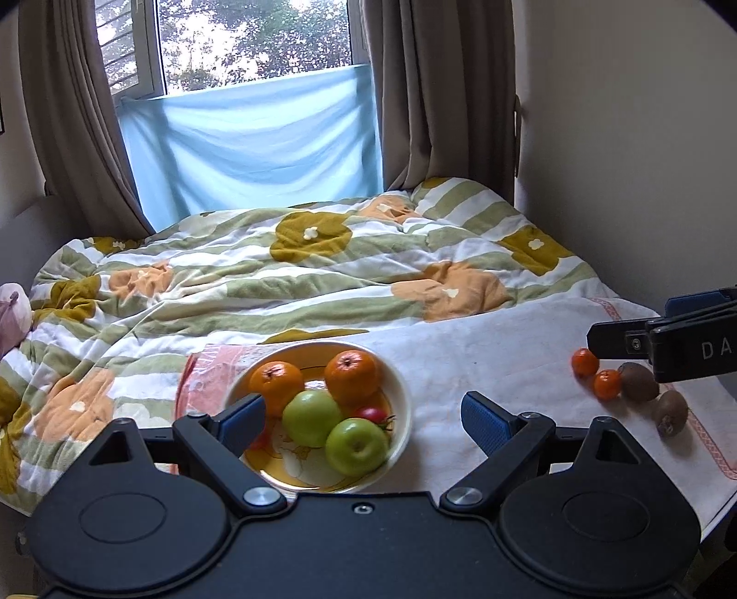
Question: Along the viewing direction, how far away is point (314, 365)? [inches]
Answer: That's 15.9 inches.

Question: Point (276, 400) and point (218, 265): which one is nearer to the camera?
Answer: Point (276, 400) is the nearer one.

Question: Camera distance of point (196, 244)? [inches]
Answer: Estimated at 43.9 inches.

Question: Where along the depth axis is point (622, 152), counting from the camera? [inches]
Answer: About 29.0 inches.

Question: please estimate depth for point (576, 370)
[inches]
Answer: About 14.2 inches.

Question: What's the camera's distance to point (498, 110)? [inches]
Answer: It's roughly 46.7 inches from the lens.

